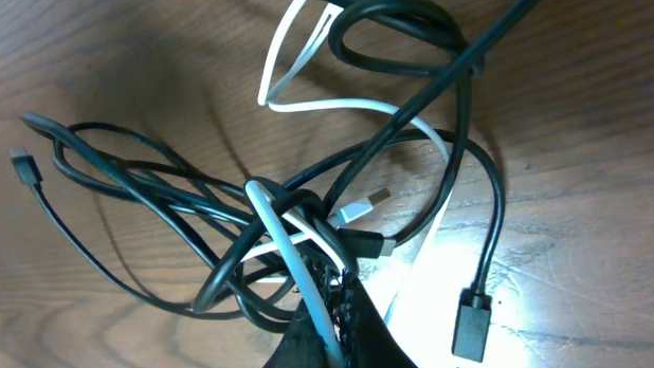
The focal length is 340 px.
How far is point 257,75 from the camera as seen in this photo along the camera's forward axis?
19.8cm

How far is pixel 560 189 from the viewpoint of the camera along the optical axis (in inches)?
5.73

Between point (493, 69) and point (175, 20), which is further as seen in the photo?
point (175, 20)

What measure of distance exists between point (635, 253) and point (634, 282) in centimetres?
1.3

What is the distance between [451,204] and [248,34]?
146mm

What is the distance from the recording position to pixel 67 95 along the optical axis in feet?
0.902

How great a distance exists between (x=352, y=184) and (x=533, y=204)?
0.278ft

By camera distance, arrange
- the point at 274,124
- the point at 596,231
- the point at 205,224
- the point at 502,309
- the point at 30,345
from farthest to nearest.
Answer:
the point at 30,345
the point at 205,224
the point at 274,124
the point at 502,309
the point at 596,231

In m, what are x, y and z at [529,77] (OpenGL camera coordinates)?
(0.085, 0.045, -0.144)

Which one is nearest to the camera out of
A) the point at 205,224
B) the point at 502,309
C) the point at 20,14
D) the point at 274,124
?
the point at 502,309

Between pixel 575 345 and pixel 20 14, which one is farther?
pixel 20 14

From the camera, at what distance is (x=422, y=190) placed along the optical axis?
6.69 inches

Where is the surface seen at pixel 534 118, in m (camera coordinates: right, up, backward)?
(0.088, 0.028, -0.145)

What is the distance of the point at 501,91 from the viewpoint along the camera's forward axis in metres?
0.149

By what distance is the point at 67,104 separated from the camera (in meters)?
0.277

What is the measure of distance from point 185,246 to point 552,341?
225 mm

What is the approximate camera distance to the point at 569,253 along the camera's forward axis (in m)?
0.148

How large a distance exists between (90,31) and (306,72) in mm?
185

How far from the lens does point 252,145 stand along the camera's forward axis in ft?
0.681

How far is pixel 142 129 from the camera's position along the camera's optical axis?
245 millimetres

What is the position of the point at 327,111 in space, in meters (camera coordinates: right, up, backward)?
(0.000, 0.039, -0.184)

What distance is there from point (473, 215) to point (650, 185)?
65 millimetres

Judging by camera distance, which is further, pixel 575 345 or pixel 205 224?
pixel 205 224
